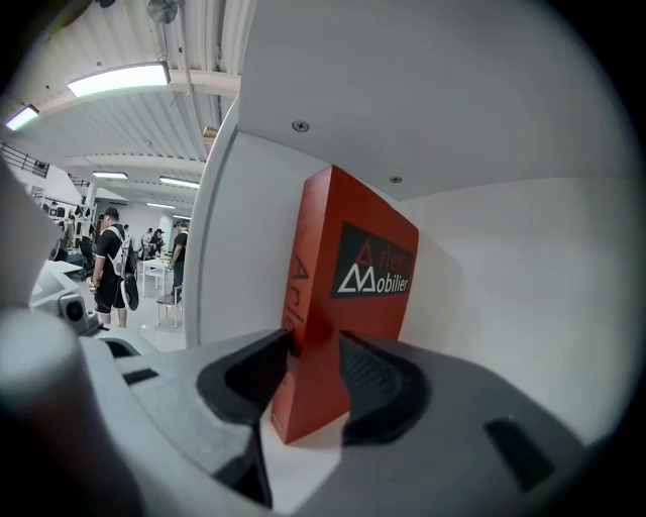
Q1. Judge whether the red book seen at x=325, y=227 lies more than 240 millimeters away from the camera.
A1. nope

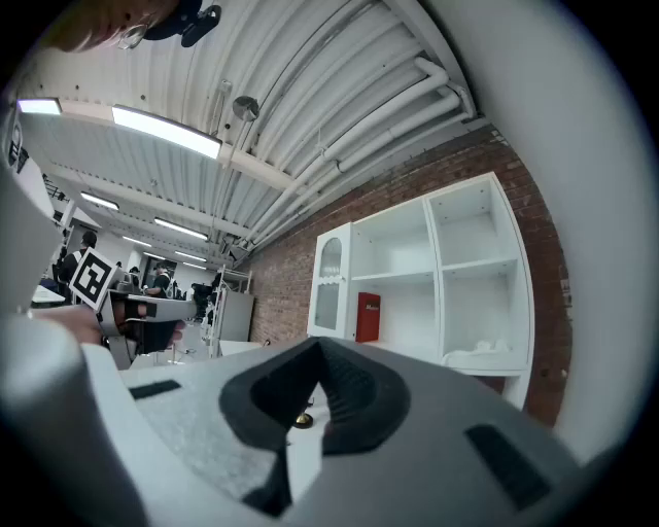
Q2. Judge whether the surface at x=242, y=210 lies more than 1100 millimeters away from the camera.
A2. yep

